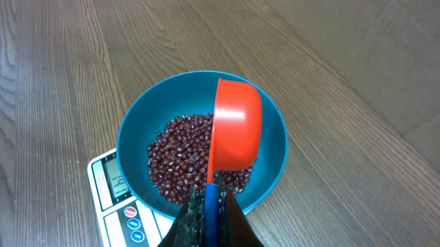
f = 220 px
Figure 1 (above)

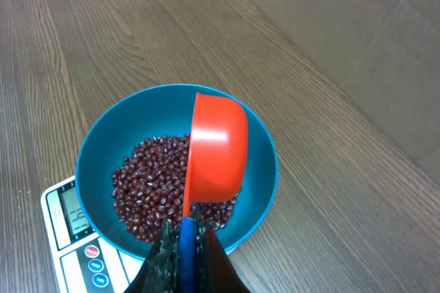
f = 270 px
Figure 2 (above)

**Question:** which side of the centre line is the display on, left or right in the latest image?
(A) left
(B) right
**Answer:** A

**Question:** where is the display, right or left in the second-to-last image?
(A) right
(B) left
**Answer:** B

